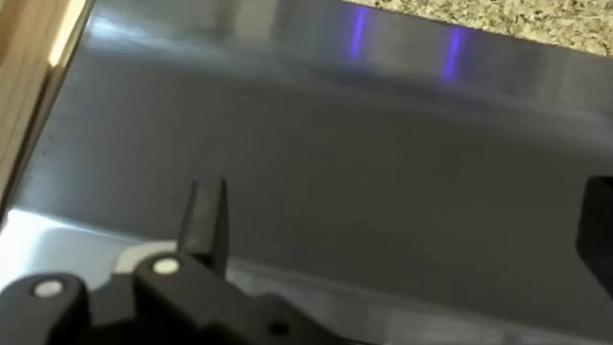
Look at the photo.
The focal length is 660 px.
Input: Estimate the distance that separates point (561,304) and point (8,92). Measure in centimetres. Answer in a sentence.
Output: The actual distance between point (561,304) and point (8,92) is close to 33.4 centimetres.
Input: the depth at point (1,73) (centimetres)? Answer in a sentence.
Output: By my estimate, point (1,73) is 38.7 centimetres from the camera.
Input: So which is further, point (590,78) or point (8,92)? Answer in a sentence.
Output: For point (590,78) versus point (8,92), the deeper object is point (8,92).
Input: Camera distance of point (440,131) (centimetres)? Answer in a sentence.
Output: The photo places point (440,131) at a depth of 26.0 centimetres.
